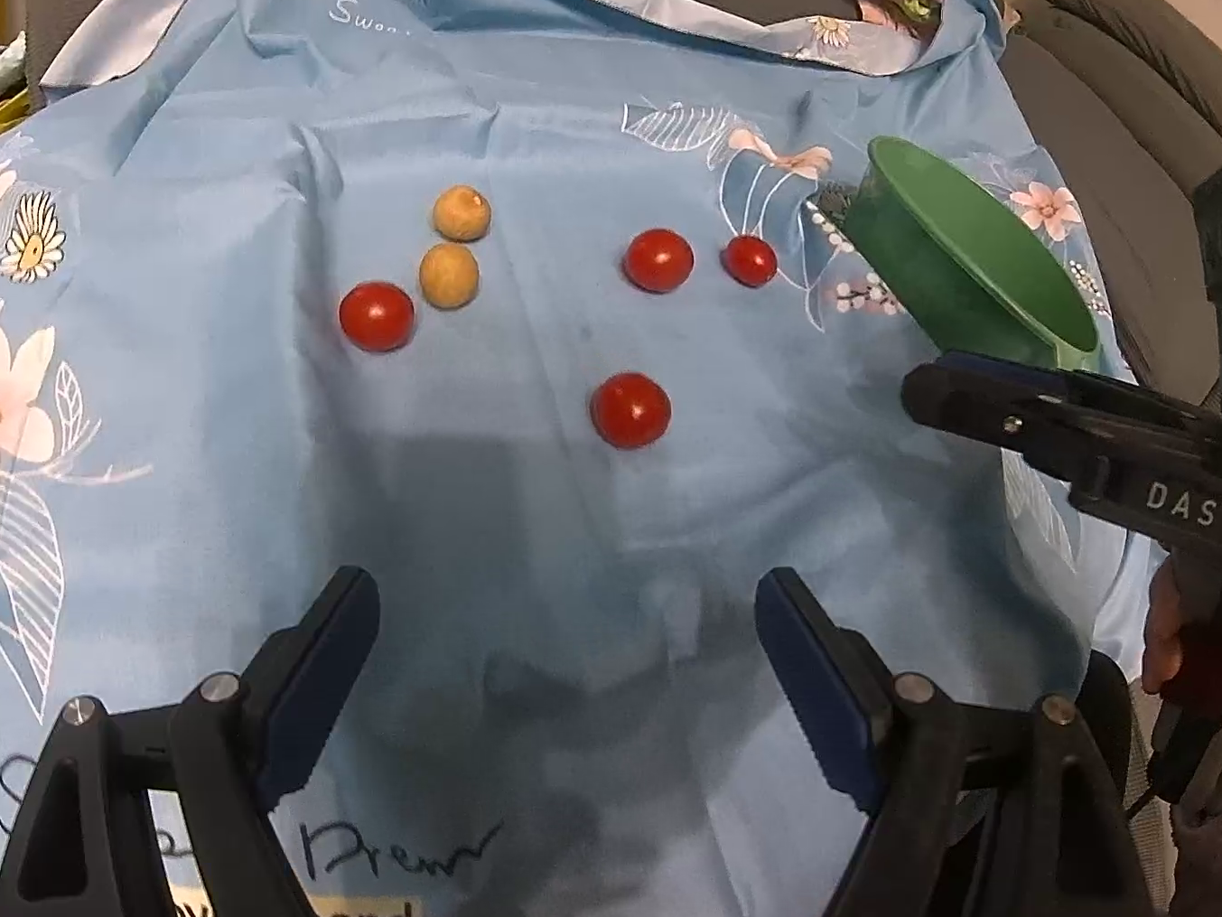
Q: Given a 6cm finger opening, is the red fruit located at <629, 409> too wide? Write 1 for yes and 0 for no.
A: 0
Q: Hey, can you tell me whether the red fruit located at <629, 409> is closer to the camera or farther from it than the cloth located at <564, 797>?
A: farther
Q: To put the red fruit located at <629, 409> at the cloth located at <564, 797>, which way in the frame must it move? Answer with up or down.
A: down
